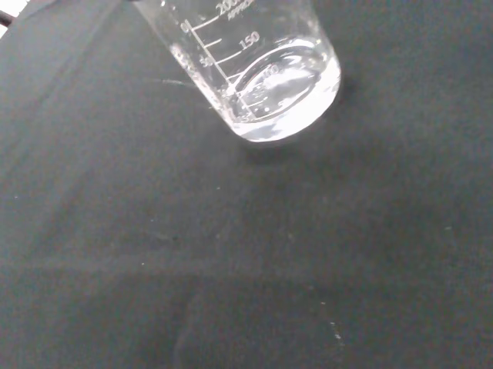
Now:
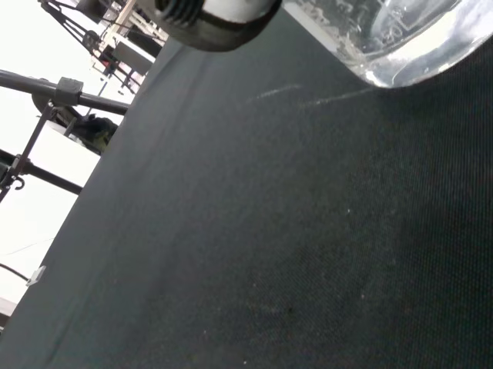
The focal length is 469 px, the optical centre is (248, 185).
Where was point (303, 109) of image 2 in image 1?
[199, 108]
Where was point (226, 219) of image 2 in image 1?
[131, 171]
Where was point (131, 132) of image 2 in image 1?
[19, 54]
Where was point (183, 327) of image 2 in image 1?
[93, 240]
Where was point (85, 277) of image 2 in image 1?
out of view
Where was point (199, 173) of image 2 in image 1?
[105, 126]
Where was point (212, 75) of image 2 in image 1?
[119, 35]
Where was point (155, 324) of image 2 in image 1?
[66, 235]
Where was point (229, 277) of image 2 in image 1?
[133, 213]
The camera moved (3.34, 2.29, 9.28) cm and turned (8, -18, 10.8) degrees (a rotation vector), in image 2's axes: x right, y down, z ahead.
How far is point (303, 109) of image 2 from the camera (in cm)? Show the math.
Same point in image 1: (199, 108)
Lens distortion: small
Without the rotation = (199, 108) rotated by (-8, 18, -10.8) degrees = (340, 170)
Parallax in y = 170 - 109 = 61 px
Pixels from centre = 170 - 185 = -15 px
Depth = (focal length * move down - pixels from centre * move ahead) / parallax = (469 * 2.29 - (-15) * 9.28) / 61 = (1074.01 - (-139.2)) / 61 = 1213.21 / 61 = 19.9 cm
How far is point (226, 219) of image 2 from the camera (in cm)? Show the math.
Same point in image 1: (131, 171)
Lens distortion: small
Without the rotation = (131, 171) rotated by (-8, 18, -10.8) degrees = (285, 244)
Parallax in x = 285 - 226 = 59 px
Pixels from centre = 285 - 248 = 37 px
Depth = (focal length * move right - pixels from centre * move ahead) / parallax = (469 * 3.34 - 37 * 9.28) / 59 = (1566.46 - 343.36) / 59 = 1223.1 / 59 = 20.7 cm
